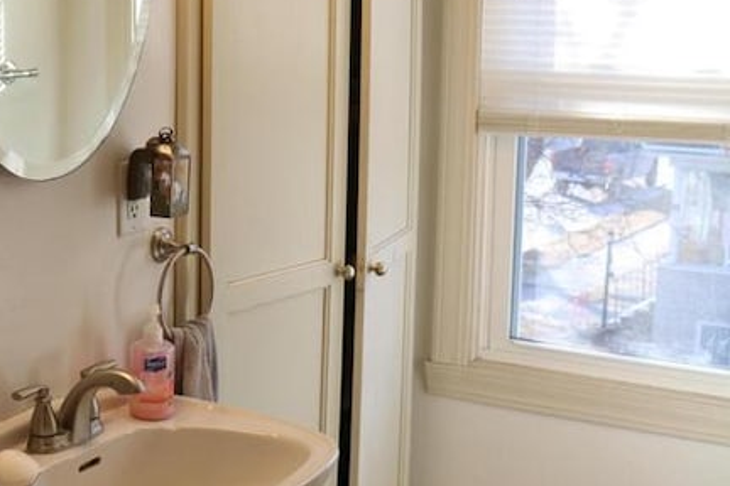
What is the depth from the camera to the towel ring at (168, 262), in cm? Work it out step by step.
Edge pixels: (162, 232), (172, 340)
Actual span across the line of sight ≈ 18.8 cm
Span in pixels = √((172 − 162)² + (340 − 232)²) = 108 px
Focal length ≈ 1390 px
Depth = focal length × actual span / span in pixels = 1390 × 18.8 / 108 = 242.0 cm
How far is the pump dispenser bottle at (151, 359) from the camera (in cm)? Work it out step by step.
Edge pixels: (153, 309), (153, 422)
Actual span across the line of sight ≈ 18.6 cm
Span in pixels = 422 − 309 = 113 px
Depth = focal length × actual span / span in pixels = 1390 × 18.6 / 113 = 228.8 cm
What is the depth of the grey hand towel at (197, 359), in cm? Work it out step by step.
Edge pixels: (199, 316), (206, 402)
Actual span across the line of sight ≈ 15.0 cm
Span in pixels = √((206 − 199)² + (402 − 316)²) = 86 px
Depth = focal length × actual span / span in pixels = 1390 × 15.0 / 86 = 242.4 cm
